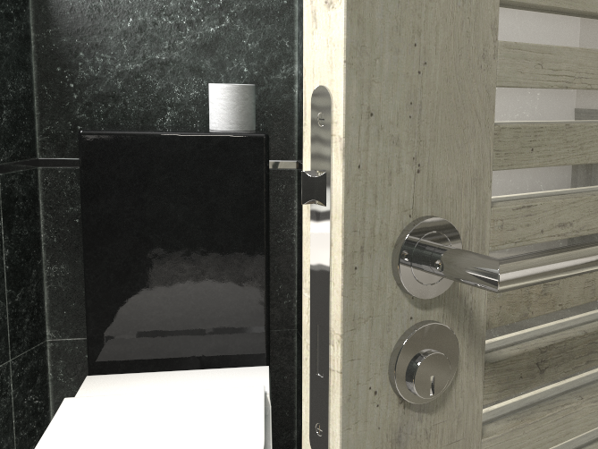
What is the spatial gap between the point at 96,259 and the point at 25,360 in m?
0.42

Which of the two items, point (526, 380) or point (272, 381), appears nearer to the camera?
point (526, 380)

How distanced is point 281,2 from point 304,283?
1977 mm

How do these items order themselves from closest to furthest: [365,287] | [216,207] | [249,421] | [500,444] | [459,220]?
[365,287] < [459,220] < [500,444] < [249,421] < [216,207]

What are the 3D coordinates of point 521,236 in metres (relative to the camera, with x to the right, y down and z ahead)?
(0.18, 0.01, 0.63)

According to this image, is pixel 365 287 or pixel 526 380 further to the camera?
pixel 526 380

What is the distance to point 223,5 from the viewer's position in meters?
2.42

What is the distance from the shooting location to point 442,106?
1.84 ft

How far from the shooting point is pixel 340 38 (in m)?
0.52

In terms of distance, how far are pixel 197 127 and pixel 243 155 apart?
0.23 metres

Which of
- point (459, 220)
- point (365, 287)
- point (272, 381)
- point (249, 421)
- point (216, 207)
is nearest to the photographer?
point (365, 287)

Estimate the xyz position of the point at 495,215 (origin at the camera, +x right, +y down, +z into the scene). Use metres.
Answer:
(0.16, -0.01, 0.61)

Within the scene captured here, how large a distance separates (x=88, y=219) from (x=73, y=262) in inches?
12.3

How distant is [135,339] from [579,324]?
5.89ft

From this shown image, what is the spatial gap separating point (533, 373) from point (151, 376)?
1.75 metres

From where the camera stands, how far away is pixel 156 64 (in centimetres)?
245

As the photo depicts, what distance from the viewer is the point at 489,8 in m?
0.57

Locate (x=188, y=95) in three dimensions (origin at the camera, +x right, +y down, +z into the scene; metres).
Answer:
(-0.32, -0.39, 2.47)

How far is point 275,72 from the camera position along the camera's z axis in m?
2.46

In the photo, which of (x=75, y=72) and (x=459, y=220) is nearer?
(x=459, y=220)

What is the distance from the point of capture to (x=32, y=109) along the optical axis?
2.45m

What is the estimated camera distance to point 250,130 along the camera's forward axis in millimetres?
2332

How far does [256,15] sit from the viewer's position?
2428 millimetres
